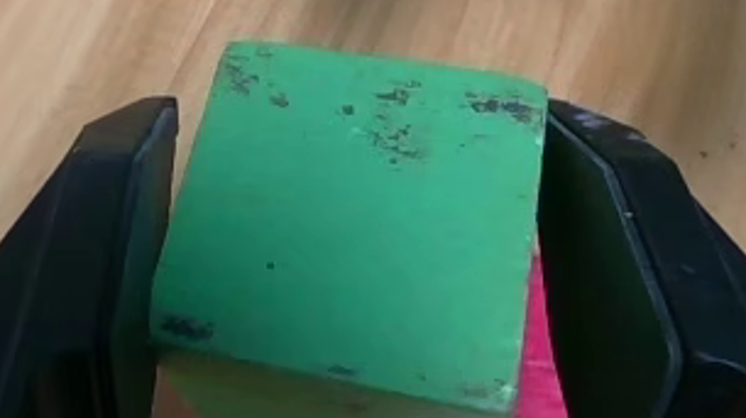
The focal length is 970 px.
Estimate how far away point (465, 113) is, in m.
0.11
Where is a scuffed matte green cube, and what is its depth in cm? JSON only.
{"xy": [341, 287], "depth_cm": 10.1}
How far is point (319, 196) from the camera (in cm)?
10.6
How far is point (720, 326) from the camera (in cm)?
8.3
